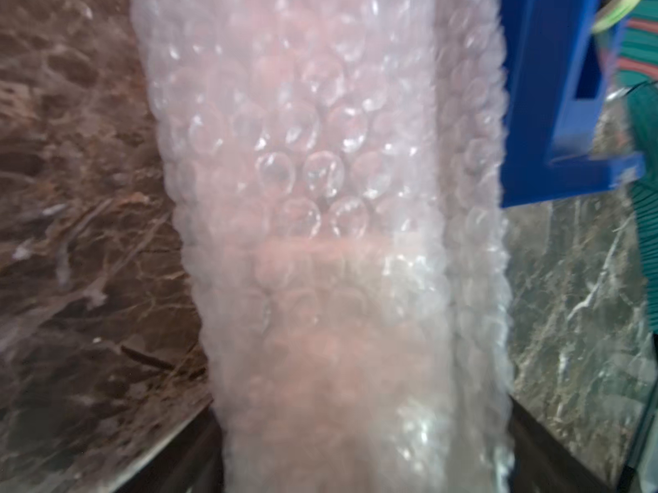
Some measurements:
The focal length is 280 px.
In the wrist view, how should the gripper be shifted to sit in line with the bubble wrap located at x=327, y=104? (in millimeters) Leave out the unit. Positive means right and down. -8, -85
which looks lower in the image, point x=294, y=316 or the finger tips the finger tips
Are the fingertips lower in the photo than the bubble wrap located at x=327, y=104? yes
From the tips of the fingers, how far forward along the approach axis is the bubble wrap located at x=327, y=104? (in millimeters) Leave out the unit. 7
